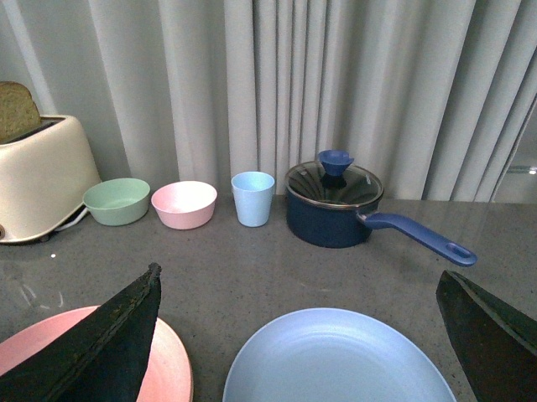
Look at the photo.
Prompt: Measured from the camera, what are the coordinates of the cream toaster along x right, y down, z forward? Please use millimeters.
Response: (-365, -66, 547)

Prompt: What translation vector, in millimeters, points from the camera to the light blue cup? Axes: x right, y down, z forward.
Response: (-27, 18, 583)

